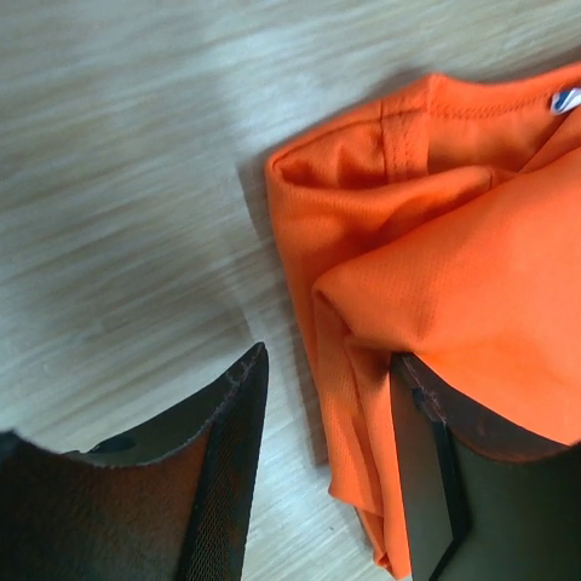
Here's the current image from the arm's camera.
Prompt: From the camera's perspective, does the white tag sit right or left of the hand? Return JSON.
Response: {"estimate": "right"}

Prompt: Does a leftward translation of the gripper move it toward the orange t-shirt located at (515, 242)? Return JSON.
Response: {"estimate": false}

Prompt: The orange t-shirt located at (515, 242) doesn't move. Which direction in the frame, up or down, does the white tag have to travel to reach it? Return JSON.
Response: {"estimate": "down"}

